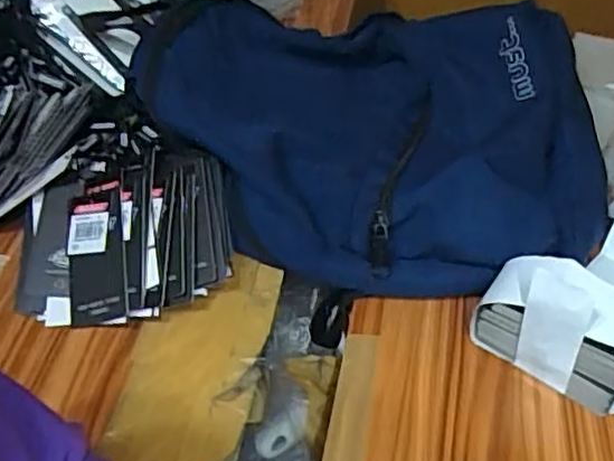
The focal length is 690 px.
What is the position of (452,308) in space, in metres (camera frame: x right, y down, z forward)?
(0.118, 0.063, 0.548)

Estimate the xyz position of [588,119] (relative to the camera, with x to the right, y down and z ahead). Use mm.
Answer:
(257, -102, 604)

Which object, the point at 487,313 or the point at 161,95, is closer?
the point at 487,313

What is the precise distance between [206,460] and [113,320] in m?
0.145

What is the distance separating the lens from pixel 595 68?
2.717ft

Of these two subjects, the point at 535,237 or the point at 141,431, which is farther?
the point at 535,237

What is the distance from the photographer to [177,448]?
473 mm

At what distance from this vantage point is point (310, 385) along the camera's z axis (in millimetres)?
563

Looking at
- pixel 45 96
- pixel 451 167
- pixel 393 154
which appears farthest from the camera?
pixel 45 96

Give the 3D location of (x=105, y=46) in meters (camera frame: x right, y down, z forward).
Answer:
(-0.195, -0.181, 0.708)

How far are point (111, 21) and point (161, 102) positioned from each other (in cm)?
13.5

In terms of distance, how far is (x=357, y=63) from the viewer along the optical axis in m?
0.716

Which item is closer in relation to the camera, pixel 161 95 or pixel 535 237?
pixel 535 237

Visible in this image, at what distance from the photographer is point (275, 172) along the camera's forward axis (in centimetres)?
59.6

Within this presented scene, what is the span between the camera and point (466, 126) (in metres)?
0.625

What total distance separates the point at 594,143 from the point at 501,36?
14.2cm

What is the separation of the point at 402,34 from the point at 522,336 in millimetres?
373

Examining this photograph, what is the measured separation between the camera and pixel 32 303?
0.573 meters

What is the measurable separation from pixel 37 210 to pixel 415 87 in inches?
14.26

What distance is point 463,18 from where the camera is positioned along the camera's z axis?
690 millimetres

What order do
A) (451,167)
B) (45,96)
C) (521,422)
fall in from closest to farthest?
(521,422)
(451,167)
(45,96)

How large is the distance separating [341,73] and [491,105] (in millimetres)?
159

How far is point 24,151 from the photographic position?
64.1 centimetres
